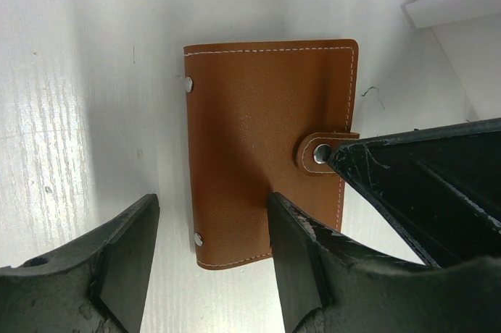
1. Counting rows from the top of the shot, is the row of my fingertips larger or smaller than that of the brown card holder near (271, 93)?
larger
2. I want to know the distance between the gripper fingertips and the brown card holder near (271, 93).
2.2 in
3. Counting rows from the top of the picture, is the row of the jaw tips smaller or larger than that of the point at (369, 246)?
smaller
